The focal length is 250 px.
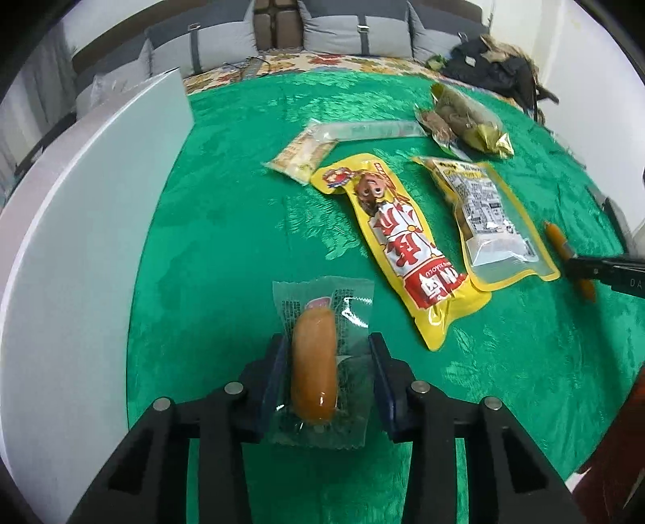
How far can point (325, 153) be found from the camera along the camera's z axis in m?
0.218

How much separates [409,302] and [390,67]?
1051 mm

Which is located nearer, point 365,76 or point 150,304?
point 150,304

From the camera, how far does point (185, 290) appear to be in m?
0.154

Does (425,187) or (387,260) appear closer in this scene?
(387,260)

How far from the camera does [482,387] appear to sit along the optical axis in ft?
0.396

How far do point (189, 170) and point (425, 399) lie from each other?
0.928 ft

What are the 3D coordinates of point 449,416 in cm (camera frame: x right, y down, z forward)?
(3.8, 4.3, 6.1)

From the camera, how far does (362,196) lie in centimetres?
17.4

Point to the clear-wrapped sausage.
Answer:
(315,364)

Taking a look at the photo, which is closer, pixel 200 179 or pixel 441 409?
pixel 441 409

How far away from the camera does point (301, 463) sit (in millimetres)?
104

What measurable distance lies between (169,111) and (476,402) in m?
0.399

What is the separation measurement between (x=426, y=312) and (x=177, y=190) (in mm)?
244

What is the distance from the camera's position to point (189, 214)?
0.189m

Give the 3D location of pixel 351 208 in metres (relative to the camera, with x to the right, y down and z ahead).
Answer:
(0.020, -0.054, 0.190)

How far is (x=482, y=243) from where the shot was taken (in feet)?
0.491

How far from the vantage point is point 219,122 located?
28.1 centimetres
